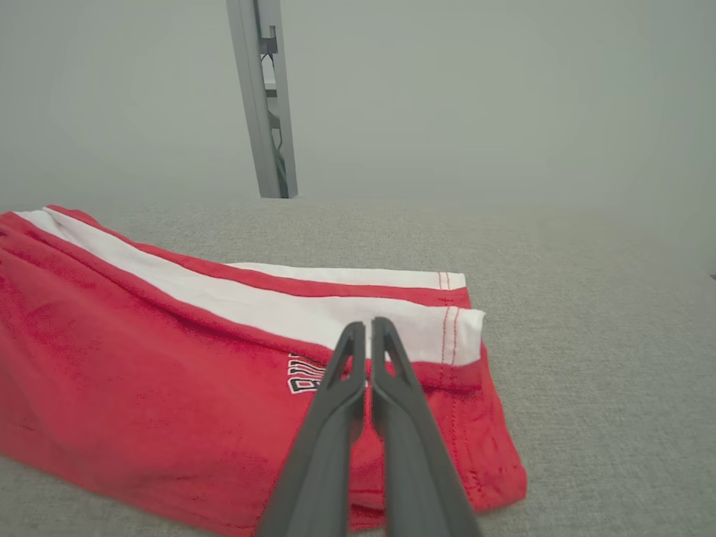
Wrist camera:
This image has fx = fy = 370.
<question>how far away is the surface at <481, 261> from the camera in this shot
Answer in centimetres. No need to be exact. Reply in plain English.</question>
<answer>The surface at <481, 261> is at a depth of 28 cm.</answer>
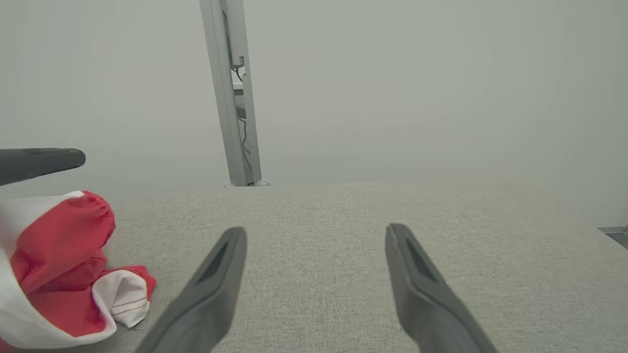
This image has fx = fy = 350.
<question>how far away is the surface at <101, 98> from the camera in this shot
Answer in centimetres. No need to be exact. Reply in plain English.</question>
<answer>The surface at <101, 98> is at a depth of 68 cm.</answer>
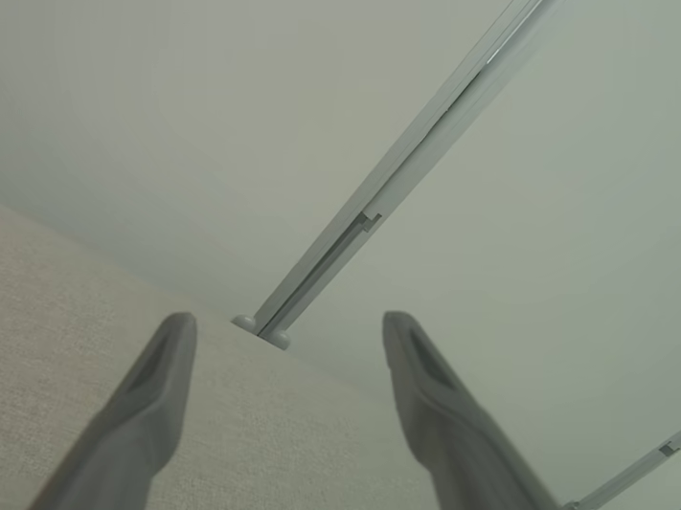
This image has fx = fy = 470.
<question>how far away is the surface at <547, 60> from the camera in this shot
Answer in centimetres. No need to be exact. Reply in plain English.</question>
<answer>The surface at <547, 60> is at a depth of 69 cm.</answer>
